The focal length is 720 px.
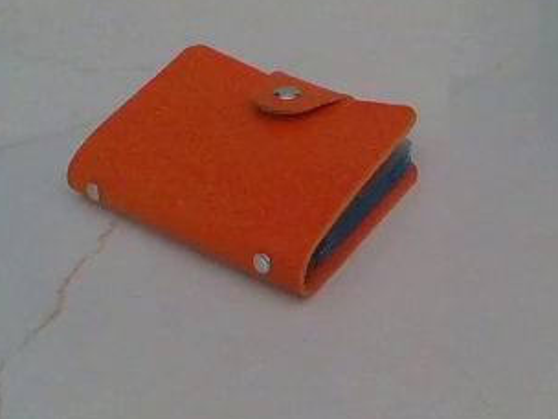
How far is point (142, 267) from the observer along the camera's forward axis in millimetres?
231

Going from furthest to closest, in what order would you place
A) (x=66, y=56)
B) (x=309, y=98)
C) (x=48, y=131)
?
(x=66, y=56) → (x=48, y=131) → (x=309, y=98)

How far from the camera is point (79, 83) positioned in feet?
1.05

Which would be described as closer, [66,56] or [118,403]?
[118,403]

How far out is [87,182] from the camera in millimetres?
252

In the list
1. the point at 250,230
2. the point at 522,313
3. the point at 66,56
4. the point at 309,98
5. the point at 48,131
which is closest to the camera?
the point at 522,313

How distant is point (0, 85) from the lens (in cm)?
33.1

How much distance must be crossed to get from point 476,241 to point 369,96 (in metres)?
0.09

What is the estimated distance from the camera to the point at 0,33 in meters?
0.37

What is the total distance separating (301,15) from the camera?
1.086ft

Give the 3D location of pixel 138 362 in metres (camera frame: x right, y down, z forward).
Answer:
(-0.039, 0.043, 0.203)

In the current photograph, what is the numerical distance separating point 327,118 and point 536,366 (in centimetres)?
10.7

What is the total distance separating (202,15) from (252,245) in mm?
169

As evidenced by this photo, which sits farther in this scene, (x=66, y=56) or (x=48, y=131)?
(x=66, y=56)

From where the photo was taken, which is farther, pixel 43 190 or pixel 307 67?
pixel 307 67

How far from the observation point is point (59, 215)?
258mm

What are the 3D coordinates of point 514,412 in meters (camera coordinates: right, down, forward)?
(0.058, 0.050, 0.170)

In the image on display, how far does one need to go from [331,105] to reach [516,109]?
68 millimetres

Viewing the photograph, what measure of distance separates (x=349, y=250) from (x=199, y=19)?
171mm

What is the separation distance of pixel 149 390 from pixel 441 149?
0.13 metres

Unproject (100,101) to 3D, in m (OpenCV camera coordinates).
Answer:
(-0.073, -0.043, 0.306)

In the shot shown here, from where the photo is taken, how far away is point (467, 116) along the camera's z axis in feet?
0.85

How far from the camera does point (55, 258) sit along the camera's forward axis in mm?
242
